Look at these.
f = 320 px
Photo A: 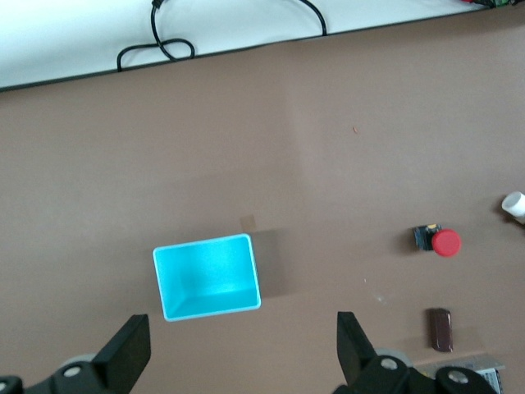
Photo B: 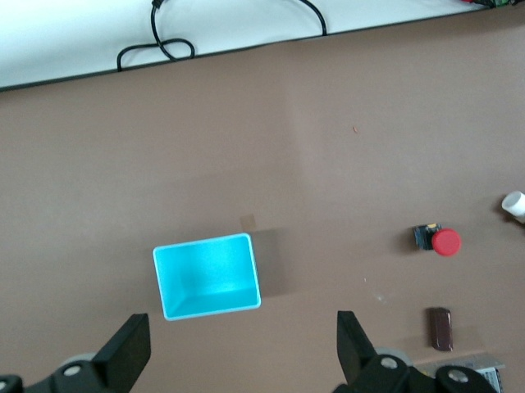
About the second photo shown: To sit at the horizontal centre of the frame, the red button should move left.
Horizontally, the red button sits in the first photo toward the right.
